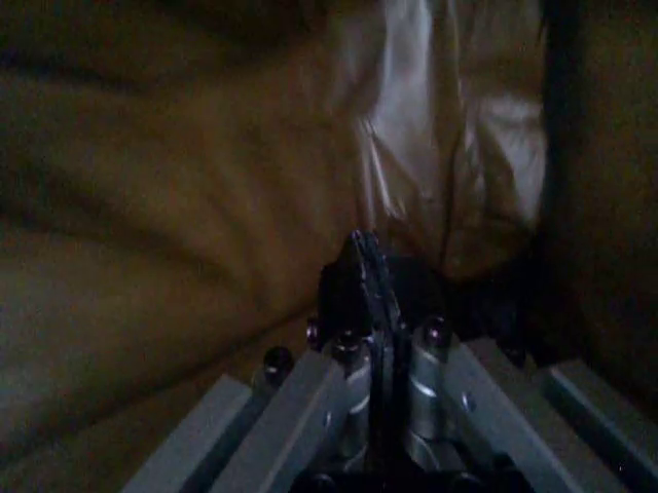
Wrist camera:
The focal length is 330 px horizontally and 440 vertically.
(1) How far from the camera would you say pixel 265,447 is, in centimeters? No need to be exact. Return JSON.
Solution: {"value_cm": 6}
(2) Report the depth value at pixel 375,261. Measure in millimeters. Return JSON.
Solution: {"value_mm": 122}
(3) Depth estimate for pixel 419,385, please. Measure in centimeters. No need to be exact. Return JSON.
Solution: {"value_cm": 9}
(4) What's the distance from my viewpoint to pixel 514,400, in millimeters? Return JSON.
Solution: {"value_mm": 67}
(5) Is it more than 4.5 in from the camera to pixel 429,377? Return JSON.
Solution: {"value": false}
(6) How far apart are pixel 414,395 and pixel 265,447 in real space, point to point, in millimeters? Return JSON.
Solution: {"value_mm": 47}
